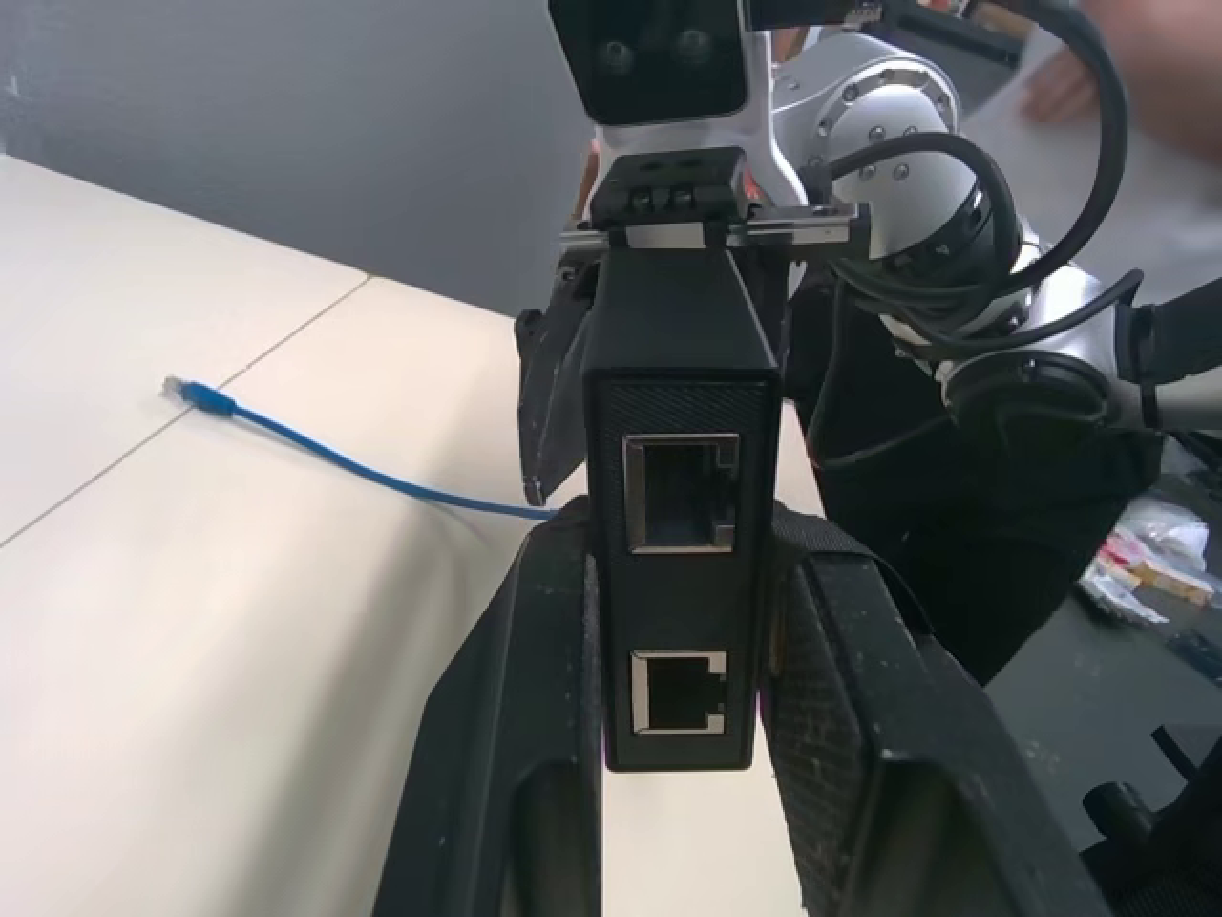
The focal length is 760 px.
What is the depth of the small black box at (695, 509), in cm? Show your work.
Actual span ~ 1.9 cm
Endpoints: (592, 509), (770, 509)
Span in the image = 770 - 592 = 178 px
Distance from the camera = focal length * actual span / span in the image = 760 * 1.9 / 178 = 8.1 cm
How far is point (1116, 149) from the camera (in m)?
0.193
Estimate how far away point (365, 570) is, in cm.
34.2
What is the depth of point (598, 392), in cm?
7.9
